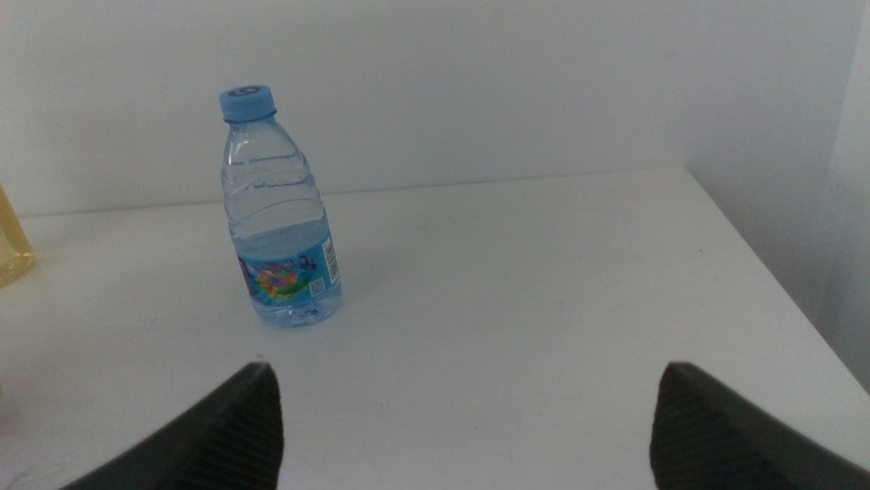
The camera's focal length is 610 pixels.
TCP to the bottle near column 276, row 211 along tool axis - 29 centimeters
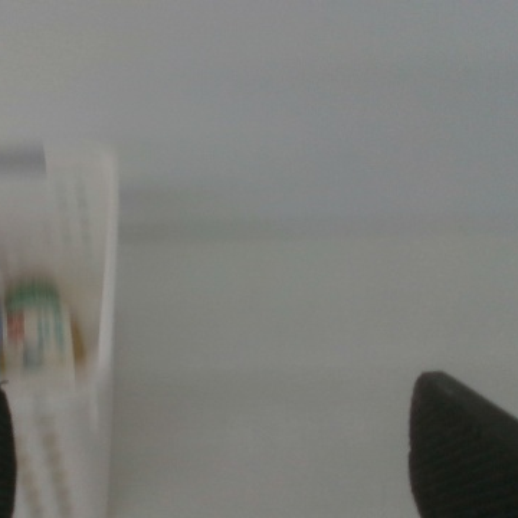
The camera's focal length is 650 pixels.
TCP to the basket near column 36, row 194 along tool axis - 37 centimeters
